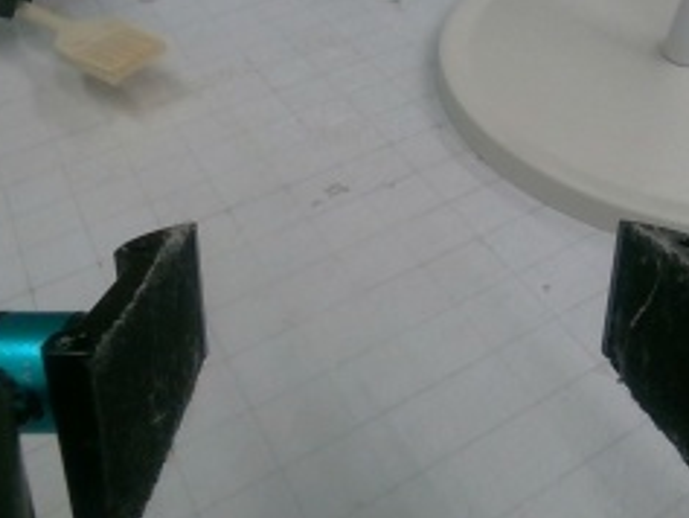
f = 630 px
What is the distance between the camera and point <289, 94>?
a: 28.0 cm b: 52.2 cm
a
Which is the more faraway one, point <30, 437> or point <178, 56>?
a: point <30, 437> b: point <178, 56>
b
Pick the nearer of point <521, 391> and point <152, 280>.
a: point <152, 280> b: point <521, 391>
a
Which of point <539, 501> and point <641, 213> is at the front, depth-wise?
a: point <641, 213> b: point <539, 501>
b
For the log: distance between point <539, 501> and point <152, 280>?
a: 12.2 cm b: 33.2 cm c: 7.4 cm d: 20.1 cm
a
